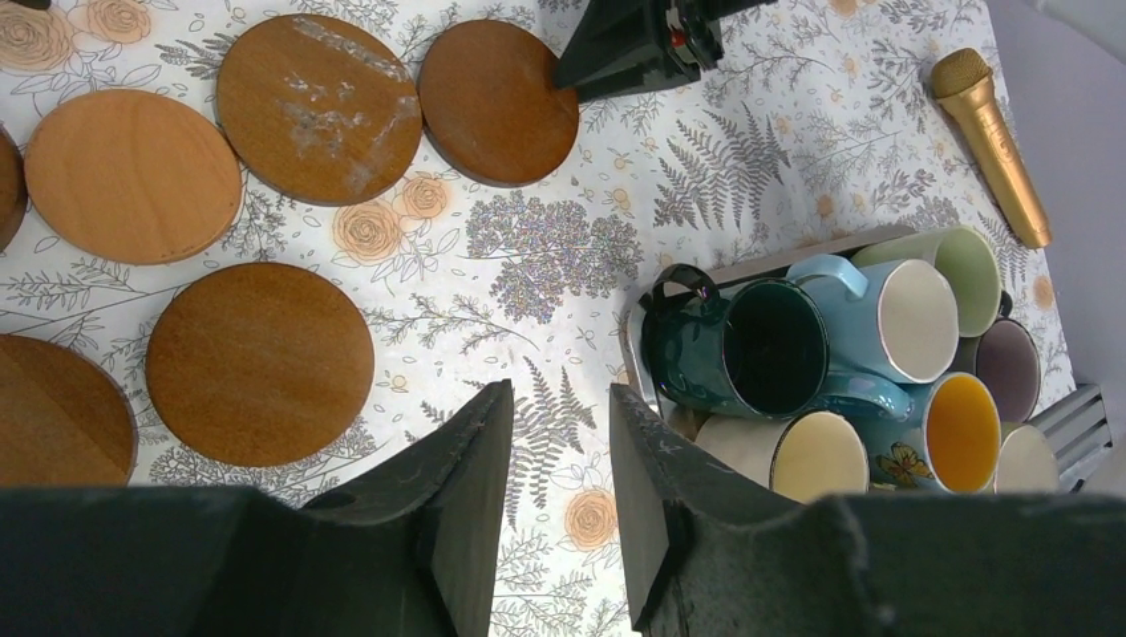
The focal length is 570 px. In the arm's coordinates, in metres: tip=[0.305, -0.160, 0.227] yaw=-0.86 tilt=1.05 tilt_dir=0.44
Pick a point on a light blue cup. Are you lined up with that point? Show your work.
Light blue cup: pixel (877, 312)
Going straight down, the gripper lands at: (410, 394)
Offset right in the picture ≈ 0.266 m
Offset up in the picture ≈ 0.052 m
Picture right, in the arm's axes = (cos(yaw), sin(yaw)) = (cos(-0.86), sin(-0.86)) = (0.652, -0.758)
Picture up, in the arm's axes = (-sin(yaw), cos(yaw)) = (0.758, 0.652)
Move = offset right × picture right + offset up × picture up = 0.266 × (0.652, -0.758) + 0.052 × (0.758, 0.652) = (0.213, -0.168) m
Goal = tip + move = (0.305, -0.160) + (0.213, -0.168) = (0.518, -0.328) m
Distance to move = √(0.213² + (-0.168)²) = 0.271 m
Lined up (within 0.02 m)? 0.271 ≥ 0.02, so no
